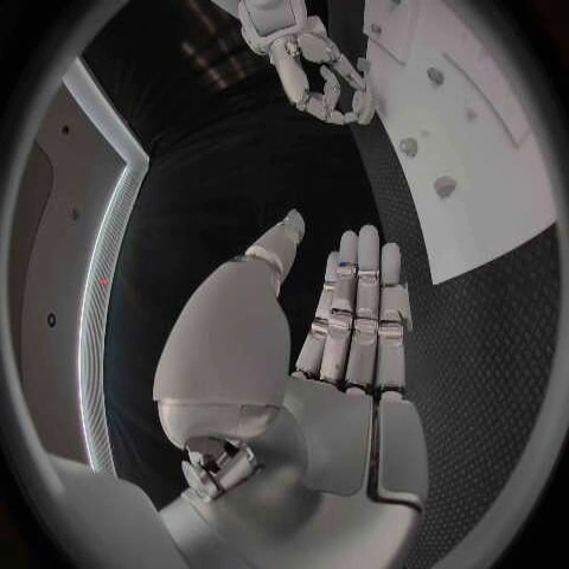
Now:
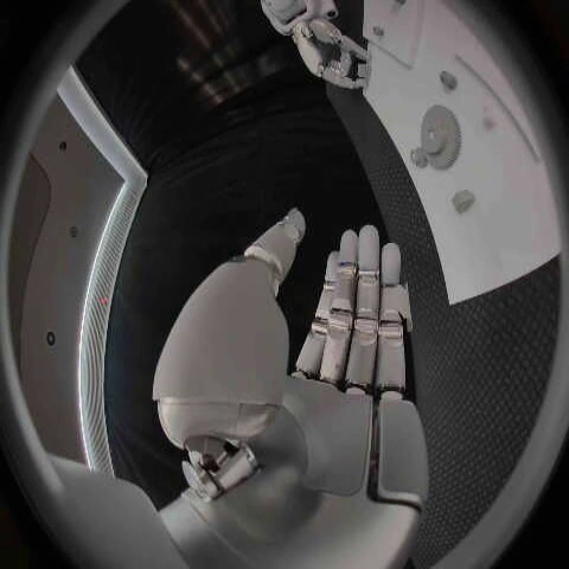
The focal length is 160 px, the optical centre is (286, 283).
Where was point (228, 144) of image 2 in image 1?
[230, 129]
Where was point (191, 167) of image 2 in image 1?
[193, 152]
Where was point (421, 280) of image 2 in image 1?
[411, 266]
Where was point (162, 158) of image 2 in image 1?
[165, 142]
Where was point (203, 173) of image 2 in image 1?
[205, 158]
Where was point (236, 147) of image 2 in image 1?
[239, 133]
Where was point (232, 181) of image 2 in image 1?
[234, 167]
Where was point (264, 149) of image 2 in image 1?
[267, 136]
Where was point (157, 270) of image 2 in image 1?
[158, 253]
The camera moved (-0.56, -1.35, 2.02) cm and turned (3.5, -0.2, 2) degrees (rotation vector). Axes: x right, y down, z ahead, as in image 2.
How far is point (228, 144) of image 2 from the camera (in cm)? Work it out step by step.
In image 1: (230, 129)
Lens distortion: too large to triangulate
Estimated depth ≈ 100.8 cm
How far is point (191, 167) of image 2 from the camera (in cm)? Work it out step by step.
In image 1: (193, 152)
Lens distortion: too large to triangulate
Estimated depth ≈ 102.7 cm
